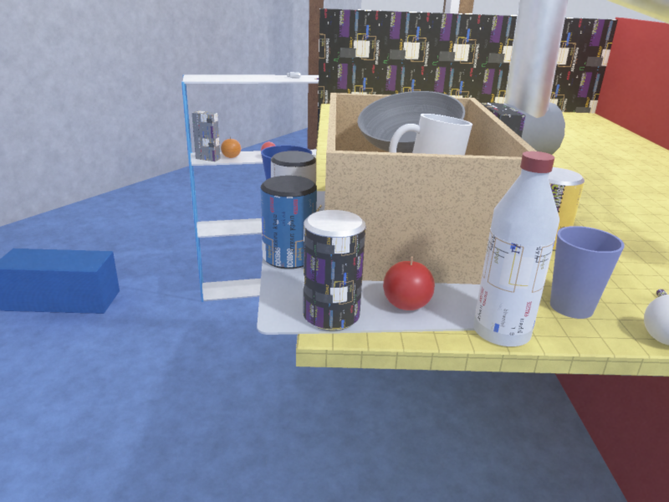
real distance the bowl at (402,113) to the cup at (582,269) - 43.2 cm
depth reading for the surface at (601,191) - 105.9 cm
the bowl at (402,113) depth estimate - 91.4 cm
